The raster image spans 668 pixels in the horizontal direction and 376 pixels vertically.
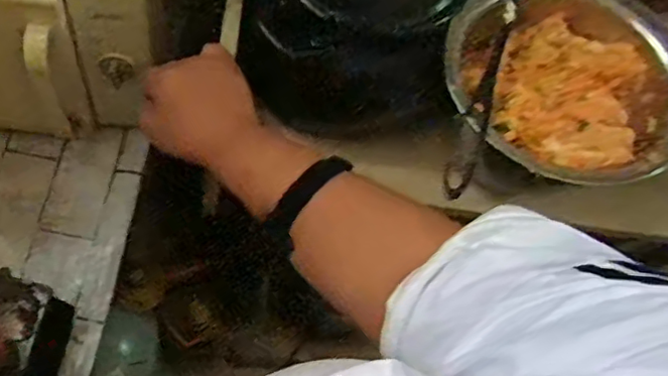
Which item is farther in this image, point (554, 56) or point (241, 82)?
point (554, 56)

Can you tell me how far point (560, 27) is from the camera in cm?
65.8

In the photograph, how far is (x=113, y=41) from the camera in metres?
0.624

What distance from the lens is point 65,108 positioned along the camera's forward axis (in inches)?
26.20

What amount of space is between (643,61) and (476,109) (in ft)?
0.624

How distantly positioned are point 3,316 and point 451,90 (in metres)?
0.491

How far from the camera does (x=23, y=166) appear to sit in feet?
2.343

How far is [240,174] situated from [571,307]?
280mm

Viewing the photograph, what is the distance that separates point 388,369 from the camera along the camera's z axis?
0.353 meters

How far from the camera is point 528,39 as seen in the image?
0.658m

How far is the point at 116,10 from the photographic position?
23.69 inches

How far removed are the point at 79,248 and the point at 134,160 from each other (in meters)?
0.131

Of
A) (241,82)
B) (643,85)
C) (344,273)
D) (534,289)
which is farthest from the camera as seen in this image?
(643,85)

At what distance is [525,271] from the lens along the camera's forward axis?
1.234 feet

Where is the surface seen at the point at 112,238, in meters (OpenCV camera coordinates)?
(-0.274, 0.060, 0.696)

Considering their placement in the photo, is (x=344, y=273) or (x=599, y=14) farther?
(x=599, y=14)

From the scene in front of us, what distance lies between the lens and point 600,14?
2.131 ft

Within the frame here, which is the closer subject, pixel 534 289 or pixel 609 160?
pixel 534 289

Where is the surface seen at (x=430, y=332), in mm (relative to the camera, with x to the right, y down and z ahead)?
(55, 88, 375)

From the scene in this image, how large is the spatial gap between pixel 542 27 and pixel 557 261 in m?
0.347

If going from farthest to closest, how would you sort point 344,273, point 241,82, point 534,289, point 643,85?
point 643,85
point 241,82
point 344,273
point 534,289

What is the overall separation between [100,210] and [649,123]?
22.42 inches

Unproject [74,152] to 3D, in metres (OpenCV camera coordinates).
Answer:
(-0.336, -0.048, 0.728)
